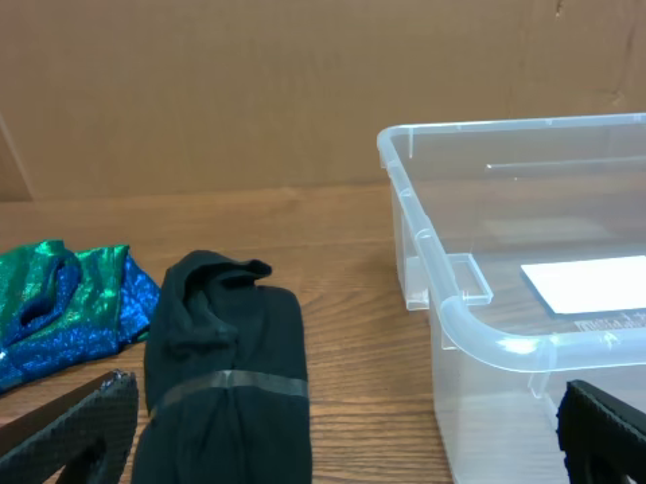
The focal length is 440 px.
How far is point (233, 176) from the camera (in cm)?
61.3
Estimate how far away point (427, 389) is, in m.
0.305
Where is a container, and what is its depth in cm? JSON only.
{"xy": [591, 187], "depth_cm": 40.5}
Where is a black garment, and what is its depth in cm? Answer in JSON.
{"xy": [226, 434], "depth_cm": 24.8}
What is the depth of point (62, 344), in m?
0.327
